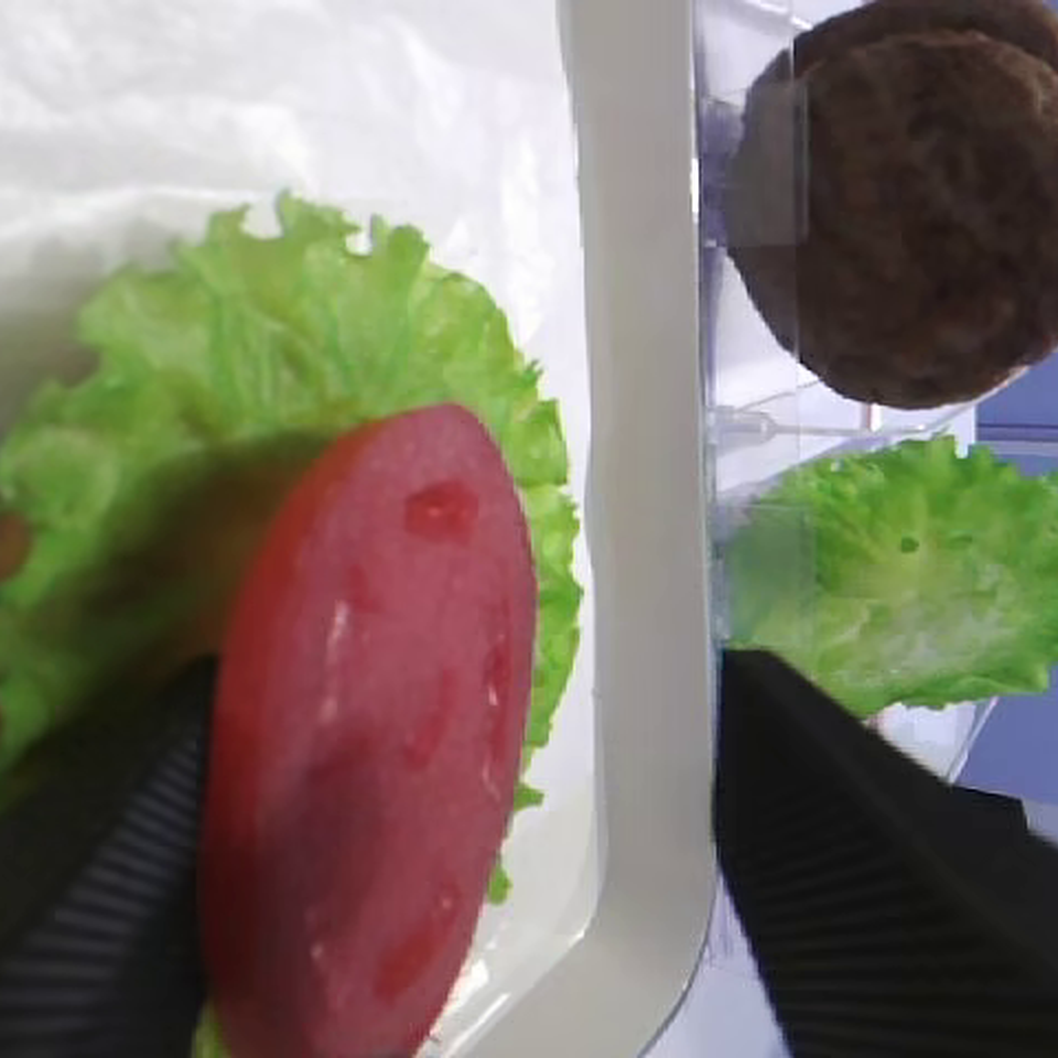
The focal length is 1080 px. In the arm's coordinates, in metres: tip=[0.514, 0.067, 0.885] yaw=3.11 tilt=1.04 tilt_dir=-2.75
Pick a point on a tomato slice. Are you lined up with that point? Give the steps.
Tomato slice: at (366, 728)
Spot straight below the gripper: (425, 718)
Error right in the picture ≈ -0.013 m
Error up in the picture ≈ 0.003 m
Picture right, in the arm's axes = (cos(yaw), sin(yaw)) = (cos(3.11), sin(3.11)) = (-1.000, 0.032)
Picture up, in the arm's axes = (-sin(yaw), cos(yaw)) = (-0.032, -1.000)
Move = error right × picture right + error up × picture up = -0.013 × (-1.000, 0.032) + 0.003 × (-0.032, -1.000) = (0.013, -0.003) m
New position = tip + move = (0.514, 0.067) + (0.013, -0.003) = (0.527, 0.064) m
Distance to move = √(0.013² + (-0.003)²) = 0.013 m
Lined up (within 0.02 m)? 0.013 < 0.02, so yes
